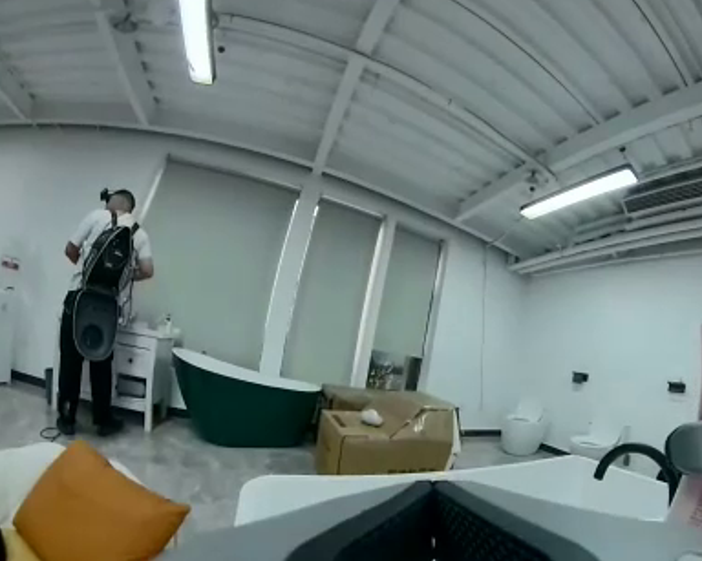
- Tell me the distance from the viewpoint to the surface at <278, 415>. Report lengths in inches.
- about 86.8 in
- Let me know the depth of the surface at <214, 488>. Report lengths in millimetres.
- about 1365 mm
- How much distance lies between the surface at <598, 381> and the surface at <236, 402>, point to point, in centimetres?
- about 381.0 cm
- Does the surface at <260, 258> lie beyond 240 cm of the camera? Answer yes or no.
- yes
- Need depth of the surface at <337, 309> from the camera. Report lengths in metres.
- about 3.306 m
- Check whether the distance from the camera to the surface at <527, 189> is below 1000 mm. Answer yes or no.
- no
